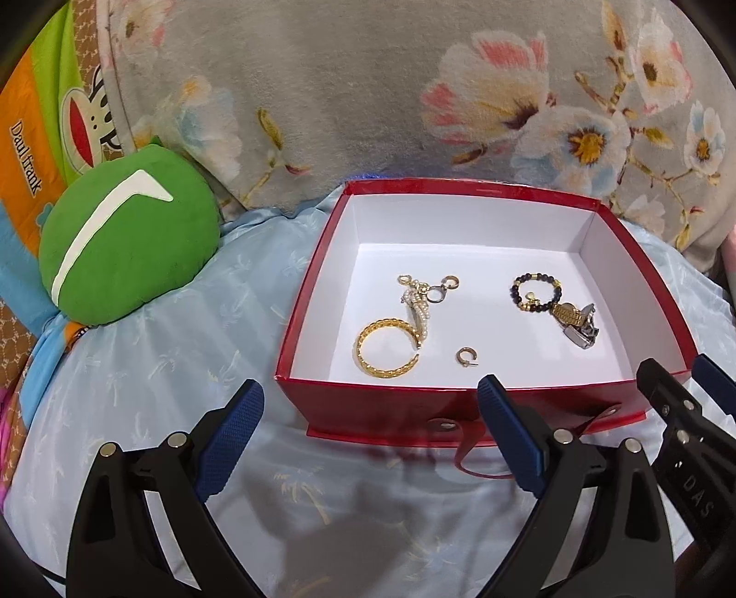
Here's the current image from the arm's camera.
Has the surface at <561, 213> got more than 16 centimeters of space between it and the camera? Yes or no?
yes

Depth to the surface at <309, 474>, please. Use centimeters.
17.4 centimeters

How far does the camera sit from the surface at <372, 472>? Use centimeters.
17.3 centimeters

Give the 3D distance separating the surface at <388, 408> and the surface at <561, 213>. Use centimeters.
31.2 centimeters

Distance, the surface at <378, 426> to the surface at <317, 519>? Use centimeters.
8.2 centimeters

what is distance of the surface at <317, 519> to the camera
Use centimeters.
14.7 centimeters

